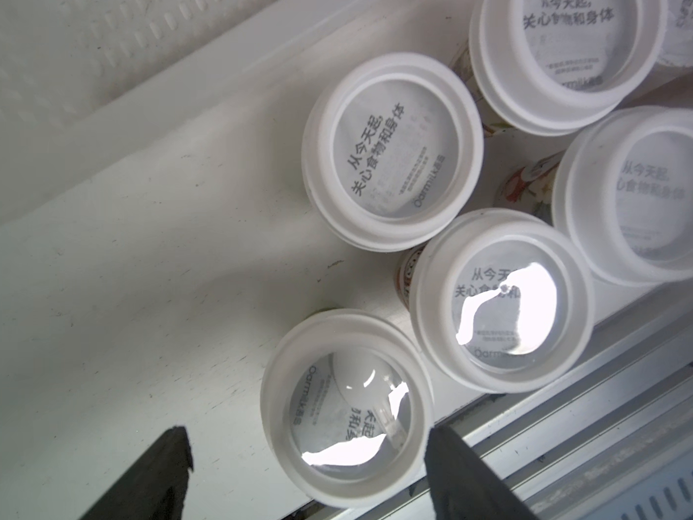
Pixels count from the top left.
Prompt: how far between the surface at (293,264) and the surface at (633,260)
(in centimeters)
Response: 15.4

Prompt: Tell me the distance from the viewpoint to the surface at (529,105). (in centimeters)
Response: 13.9

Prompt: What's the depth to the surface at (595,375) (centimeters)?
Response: 24.0

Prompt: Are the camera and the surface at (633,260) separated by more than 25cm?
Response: no

